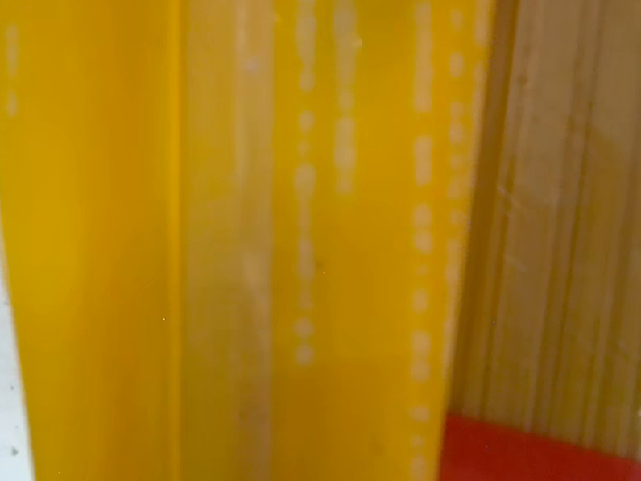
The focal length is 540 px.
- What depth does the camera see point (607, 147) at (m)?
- Somewhere near 0.12m.
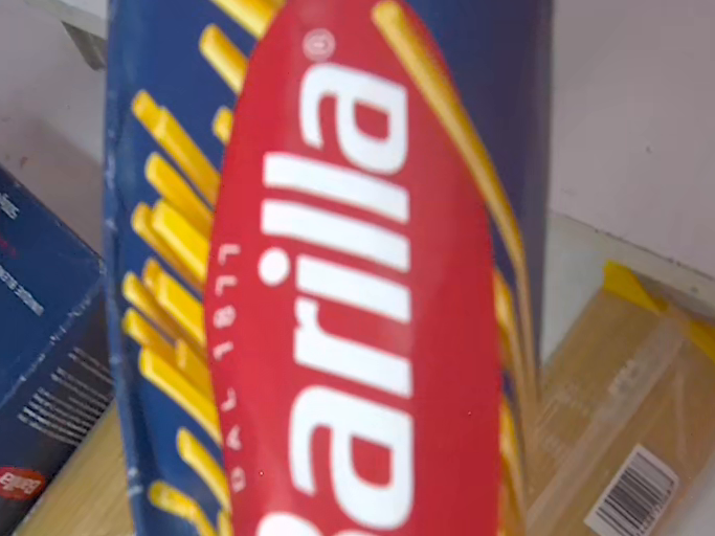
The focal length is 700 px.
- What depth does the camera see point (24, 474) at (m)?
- Somewhere near 0.31m.
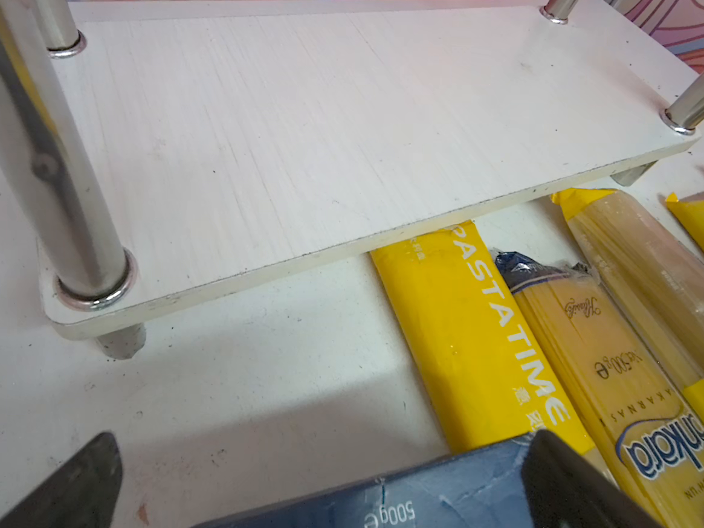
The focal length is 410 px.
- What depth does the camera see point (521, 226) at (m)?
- Somewhere near 0.35m.
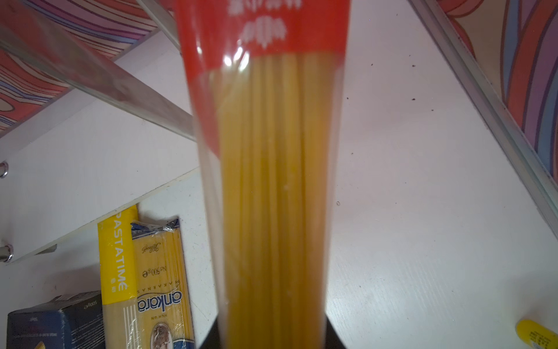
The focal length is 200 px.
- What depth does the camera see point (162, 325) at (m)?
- Somewhere near 0.31m.
